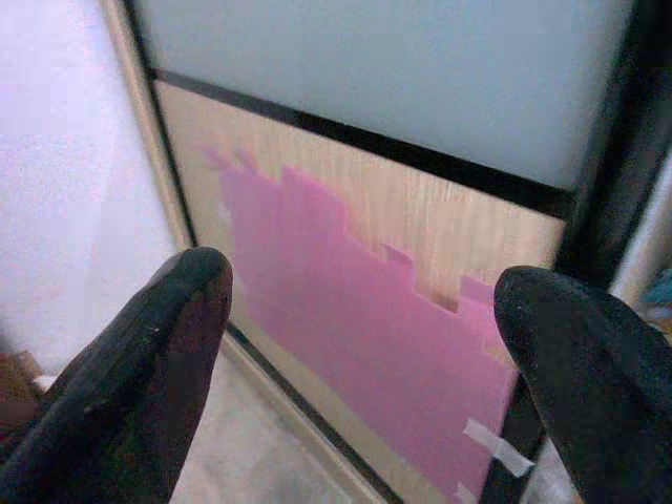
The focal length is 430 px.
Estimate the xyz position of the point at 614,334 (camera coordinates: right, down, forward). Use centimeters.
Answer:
(4.3, 1.2, 6.6)

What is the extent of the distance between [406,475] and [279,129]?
1.706 ft

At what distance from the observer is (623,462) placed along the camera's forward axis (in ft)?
0.203

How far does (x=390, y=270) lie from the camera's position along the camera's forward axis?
0.455m

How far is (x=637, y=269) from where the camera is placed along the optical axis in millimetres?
276

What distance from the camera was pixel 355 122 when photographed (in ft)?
1.358

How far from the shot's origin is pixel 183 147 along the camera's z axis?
0.808 m

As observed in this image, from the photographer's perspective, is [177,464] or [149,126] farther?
[149,126]

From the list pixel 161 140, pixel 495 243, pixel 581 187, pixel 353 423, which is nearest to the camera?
pixel 581 187

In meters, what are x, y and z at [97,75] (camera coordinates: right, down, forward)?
(-0.459, -0.342, 0.813)

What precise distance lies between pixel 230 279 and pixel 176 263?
1.7cm

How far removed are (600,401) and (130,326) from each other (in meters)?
0.074

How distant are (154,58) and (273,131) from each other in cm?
38.6

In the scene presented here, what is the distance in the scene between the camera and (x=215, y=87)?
61.2 cm

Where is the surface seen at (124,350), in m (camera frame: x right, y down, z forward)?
(-0.031, 0.014, 0.062)

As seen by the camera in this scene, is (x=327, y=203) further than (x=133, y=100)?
No

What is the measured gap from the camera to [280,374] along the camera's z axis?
899 mm

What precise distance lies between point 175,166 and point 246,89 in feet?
1.314

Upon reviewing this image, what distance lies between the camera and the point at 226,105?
23.65 inches

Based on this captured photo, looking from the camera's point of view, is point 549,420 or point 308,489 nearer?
point 549,420

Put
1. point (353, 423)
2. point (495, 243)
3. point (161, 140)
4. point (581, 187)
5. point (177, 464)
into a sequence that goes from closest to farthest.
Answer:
point (177, 464), point (581, 187), point (495, 243), point (353, 423), point (161, 140)

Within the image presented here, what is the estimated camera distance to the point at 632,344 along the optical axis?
0.208 feet

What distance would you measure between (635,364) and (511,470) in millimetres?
446
